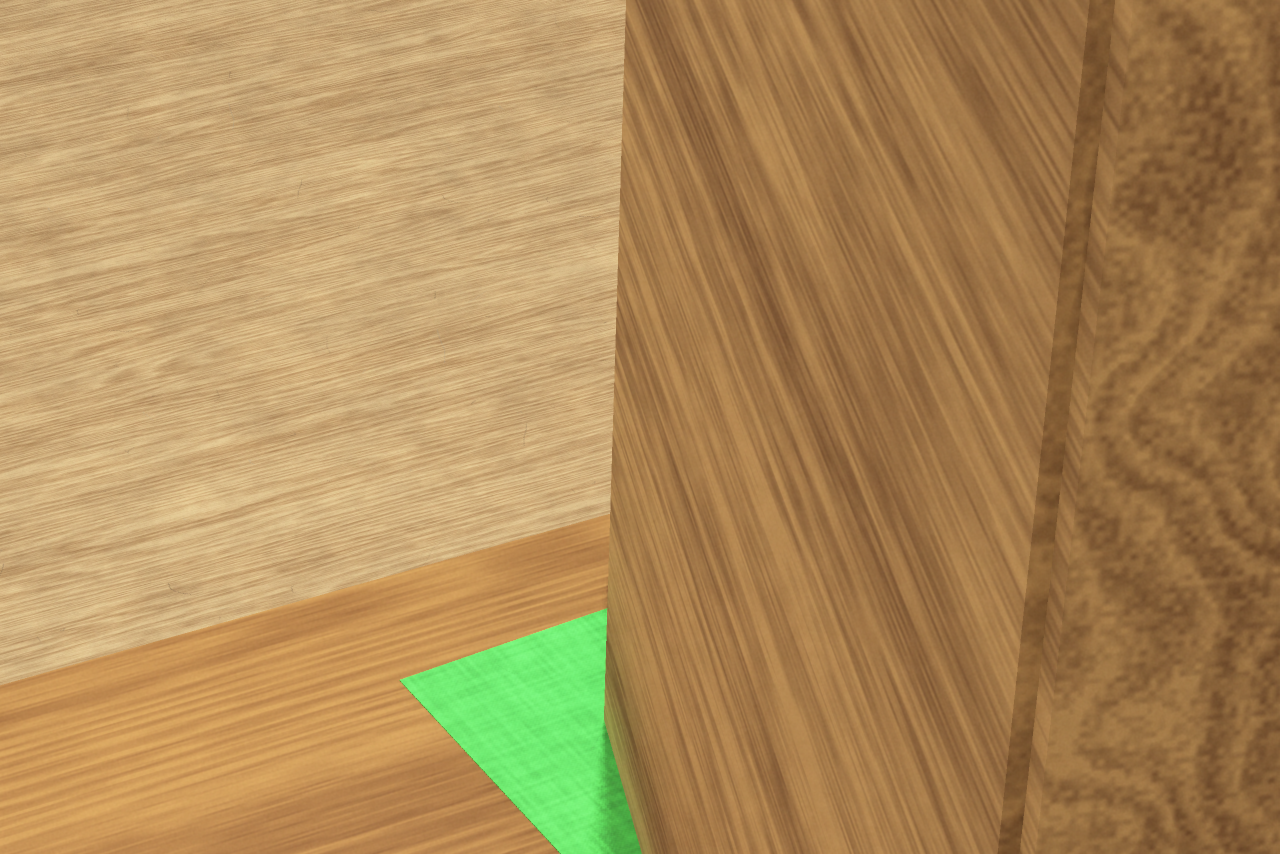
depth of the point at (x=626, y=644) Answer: 89.4 cm.
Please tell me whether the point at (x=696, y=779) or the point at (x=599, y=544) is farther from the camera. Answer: The point at (x=599, y=544).
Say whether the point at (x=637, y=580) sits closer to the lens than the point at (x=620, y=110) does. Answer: Yes.
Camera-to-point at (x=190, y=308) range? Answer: 263.0 cm.
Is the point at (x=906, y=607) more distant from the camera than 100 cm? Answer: No.
